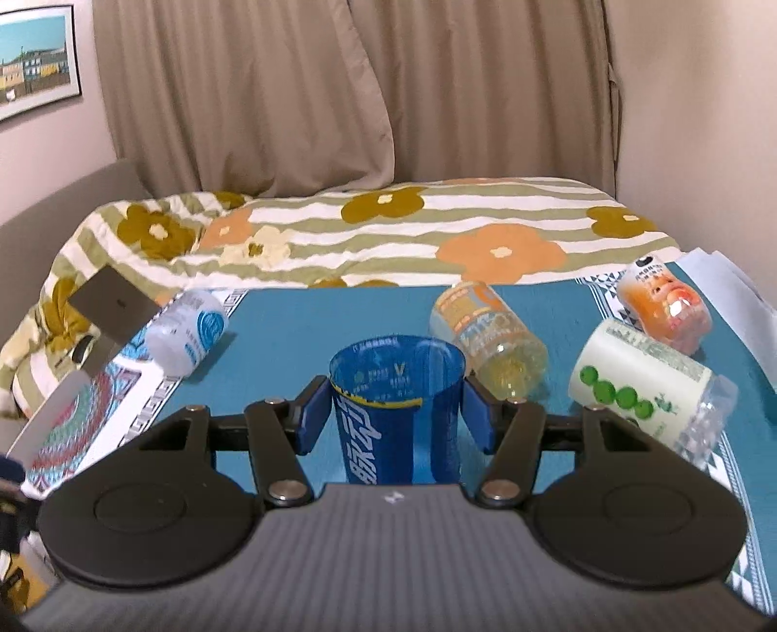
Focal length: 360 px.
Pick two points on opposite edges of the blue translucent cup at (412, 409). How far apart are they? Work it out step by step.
True size: about 4.7 cm
Edges: (333, 409), (460, 409)
Size in the image = 460 - 333 = 127 px
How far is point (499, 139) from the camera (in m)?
1.28
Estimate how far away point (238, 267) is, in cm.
91.3
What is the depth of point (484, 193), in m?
1.06
